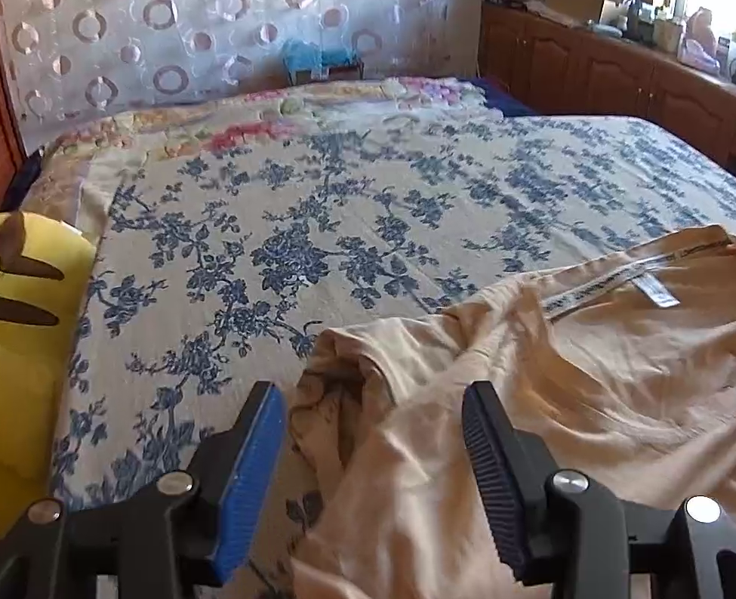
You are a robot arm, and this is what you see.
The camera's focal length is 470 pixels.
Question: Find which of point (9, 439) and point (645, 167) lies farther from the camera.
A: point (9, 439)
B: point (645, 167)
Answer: B

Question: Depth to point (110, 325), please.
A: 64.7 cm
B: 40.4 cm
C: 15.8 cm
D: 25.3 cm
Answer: D

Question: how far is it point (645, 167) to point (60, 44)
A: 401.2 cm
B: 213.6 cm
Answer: B

